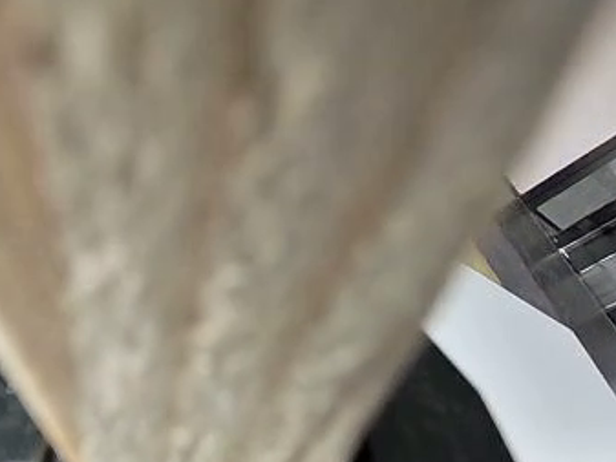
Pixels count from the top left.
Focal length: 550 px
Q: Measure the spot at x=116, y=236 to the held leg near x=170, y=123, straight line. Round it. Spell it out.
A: One centimetre
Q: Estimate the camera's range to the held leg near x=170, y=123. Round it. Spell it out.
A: Four centimetres
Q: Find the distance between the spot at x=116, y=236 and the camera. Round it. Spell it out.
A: Four centimetres
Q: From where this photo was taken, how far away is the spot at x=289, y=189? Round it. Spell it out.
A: Four centimetres
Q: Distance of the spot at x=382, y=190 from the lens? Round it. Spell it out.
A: Four centimetres
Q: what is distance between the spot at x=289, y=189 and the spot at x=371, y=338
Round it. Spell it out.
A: Two centimetres
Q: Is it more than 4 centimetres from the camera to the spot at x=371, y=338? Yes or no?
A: Yes
